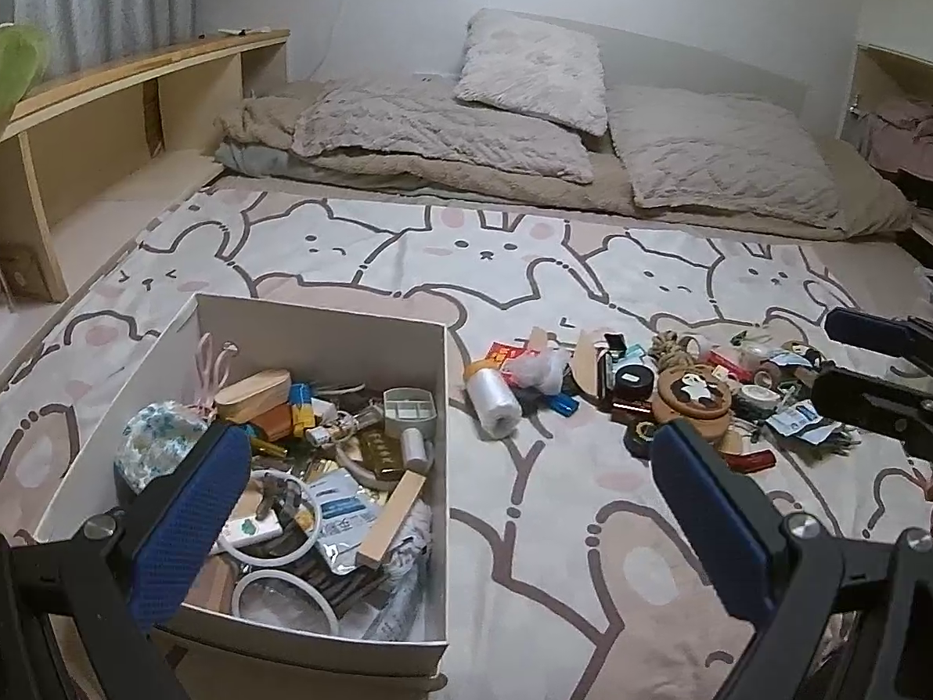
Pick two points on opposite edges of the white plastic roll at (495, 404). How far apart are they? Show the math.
True span ≈ 8.2 cm
Edge pixels: (480, 367), (508, 435)
Span in pixels = √((508 − 480)² + (435 − 367)²) = 74 px
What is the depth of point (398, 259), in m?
0.793
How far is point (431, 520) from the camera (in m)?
0.348
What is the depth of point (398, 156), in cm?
99.7
